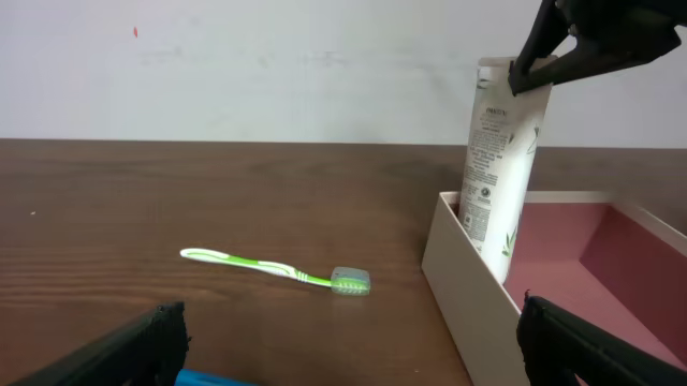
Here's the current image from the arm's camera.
1. If a tool sits on the left side of the white tube in the camera's view and pushes it sideways, will the white tube move away from the gripper?
(A) no
(B) yes
B
2. If the white tube were knocked straight sideways toward the closer of the photo's left and right edges, which edge would it head for, right or left?
(A) left
(B) right
B
